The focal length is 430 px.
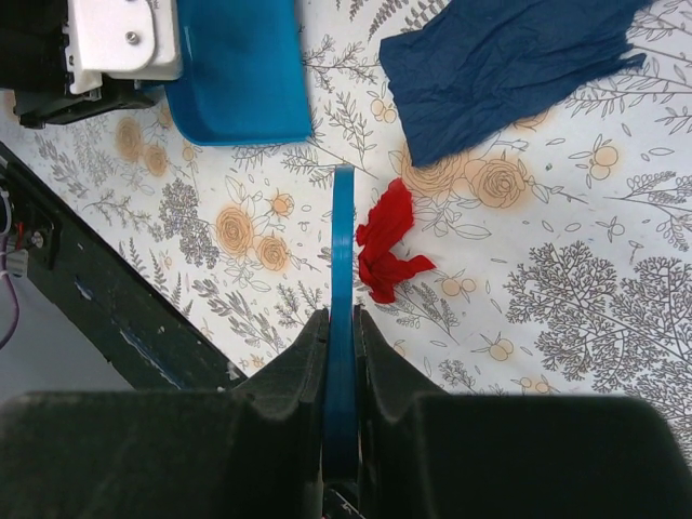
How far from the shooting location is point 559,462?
0.031 metres

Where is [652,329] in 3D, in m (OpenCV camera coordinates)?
(0.154, 0.033, 0.211)

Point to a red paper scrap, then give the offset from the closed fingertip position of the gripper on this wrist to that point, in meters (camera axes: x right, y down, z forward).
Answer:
(385, 244), offset (0.026, -0.031, 0.120)

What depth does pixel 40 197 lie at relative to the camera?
0.486 metres

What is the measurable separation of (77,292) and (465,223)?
1.481ft

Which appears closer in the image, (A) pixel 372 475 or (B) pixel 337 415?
(A) pixel 372 475

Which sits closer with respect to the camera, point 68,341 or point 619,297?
point 619,297

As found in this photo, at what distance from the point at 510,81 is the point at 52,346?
1.976 feet

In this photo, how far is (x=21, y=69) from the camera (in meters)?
0.233

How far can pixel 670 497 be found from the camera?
0.029 metres

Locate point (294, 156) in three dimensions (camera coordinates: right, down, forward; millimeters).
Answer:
(-36, -76, 299)

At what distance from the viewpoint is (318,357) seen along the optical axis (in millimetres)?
101

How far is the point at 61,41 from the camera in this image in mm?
233

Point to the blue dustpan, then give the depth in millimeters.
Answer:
(241,72), 304 millimeters

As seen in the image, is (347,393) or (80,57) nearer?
(347,393)

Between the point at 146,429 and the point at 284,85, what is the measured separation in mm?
291

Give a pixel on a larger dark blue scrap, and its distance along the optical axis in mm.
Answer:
[497, 64], 217 mm

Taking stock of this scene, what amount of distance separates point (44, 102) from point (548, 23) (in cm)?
28.6

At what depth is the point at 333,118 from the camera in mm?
278

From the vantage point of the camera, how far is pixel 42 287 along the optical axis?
0.525m
